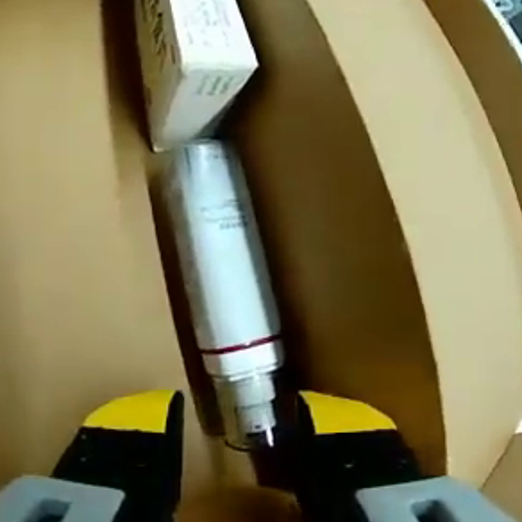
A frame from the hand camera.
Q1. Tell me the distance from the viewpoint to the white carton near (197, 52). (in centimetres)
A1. Approx. 11.4 cm

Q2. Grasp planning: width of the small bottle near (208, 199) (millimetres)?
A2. Approx. 29 mm

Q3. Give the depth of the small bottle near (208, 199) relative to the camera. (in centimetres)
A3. Approx. 13.9 cm

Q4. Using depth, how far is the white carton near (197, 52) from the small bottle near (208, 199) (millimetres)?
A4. Approx. 53 mm

